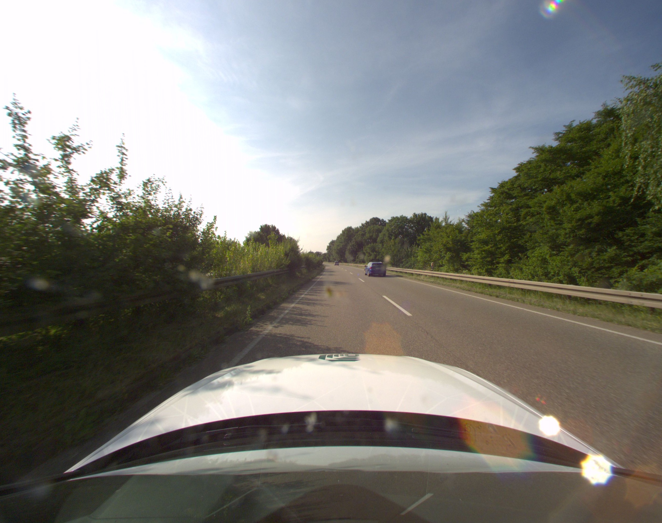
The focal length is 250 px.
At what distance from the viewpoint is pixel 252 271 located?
11.0m

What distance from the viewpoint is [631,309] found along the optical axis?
597 cm

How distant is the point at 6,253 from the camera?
89.1 inches

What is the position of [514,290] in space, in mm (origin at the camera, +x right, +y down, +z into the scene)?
(7082, 1190, 9797)

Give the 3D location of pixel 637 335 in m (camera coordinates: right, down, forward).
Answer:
(5.84, 1.44, 4.79)

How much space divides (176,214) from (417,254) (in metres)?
38.6

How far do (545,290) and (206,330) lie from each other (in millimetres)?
10085

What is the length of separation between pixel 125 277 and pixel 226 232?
4972 millimetres

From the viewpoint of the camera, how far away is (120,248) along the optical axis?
12.3 feet

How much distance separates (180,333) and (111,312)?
3.59 feet

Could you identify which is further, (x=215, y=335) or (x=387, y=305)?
(x=387, y=305)

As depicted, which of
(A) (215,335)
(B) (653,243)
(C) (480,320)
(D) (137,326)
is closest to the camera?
(D) (137,326)

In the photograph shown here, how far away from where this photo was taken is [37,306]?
273cm

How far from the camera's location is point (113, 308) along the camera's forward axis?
3.94m

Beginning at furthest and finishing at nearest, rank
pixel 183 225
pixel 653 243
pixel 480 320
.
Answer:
pixel 653 243, pixel 480 320, pixel 183 225

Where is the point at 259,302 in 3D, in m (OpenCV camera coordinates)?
(-2.54, 1.39, 8.23)

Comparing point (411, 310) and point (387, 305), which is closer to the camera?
point (411, 310)

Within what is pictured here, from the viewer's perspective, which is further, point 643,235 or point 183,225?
point 643,235

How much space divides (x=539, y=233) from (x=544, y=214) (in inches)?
36.0

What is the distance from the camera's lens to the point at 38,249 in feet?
9.90

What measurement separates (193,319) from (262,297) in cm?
382

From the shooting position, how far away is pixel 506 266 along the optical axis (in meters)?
14.8

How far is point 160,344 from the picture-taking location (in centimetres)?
397
